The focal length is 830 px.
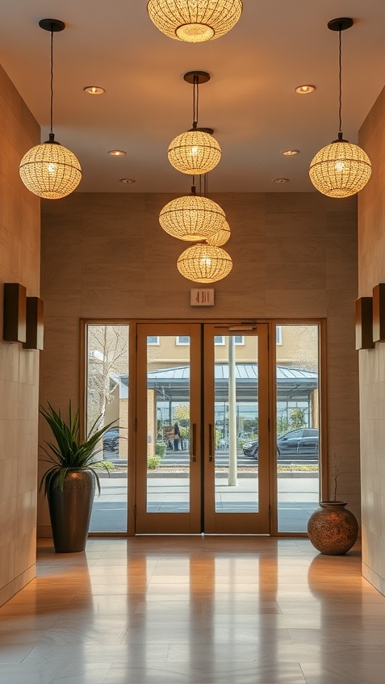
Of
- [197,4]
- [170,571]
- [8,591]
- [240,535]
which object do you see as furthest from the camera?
[240,535]

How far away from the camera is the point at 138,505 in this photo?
926 centimetres

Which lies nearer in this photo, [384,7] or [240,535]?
[384,7]

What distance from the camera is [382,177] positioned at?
6.35 metres

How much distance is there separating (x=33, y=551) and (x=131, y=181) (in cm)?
408

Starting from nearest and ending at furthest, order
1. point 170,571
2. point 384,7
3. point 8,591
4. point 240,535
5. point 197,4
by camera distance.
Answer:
point 197,4 → point 384,7 → point 8,591 → point 170,571 → point 240,535

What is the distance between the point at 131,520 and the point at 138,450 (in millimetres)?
774

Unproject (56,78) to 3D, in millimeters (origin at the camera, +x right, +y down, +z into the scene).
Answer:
(-1027, -1982, 6207)

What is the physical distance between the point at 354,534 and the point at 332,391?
5.94 ft

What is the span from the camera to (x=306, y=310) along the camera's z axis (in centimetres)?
932

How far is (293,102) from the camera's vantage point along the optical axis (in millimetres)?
6722

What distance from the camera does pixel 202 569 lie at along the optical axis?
7226 millimetres

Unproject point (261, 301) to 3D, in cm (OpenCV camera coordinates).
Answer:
(78, -46, 933)

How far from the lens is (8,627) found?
17.3 ft

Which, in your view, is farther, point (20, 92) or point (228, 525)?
point (228, 525)

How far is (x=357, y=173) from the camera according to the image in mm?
5080

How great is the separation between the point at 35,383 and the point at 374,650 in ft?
11.8

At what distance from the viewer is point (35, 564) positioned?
289 inches

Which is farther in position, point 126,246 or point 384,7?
point 126,246

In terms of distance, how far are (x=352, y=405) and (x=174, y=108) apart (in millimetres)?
4056

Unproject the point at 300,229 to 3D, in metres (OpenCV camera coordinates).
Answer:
(1.23, -1.27, 9.36)

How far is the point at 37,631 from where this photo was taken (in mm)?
5219

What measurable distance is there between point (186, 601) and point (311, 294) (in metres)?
4.32
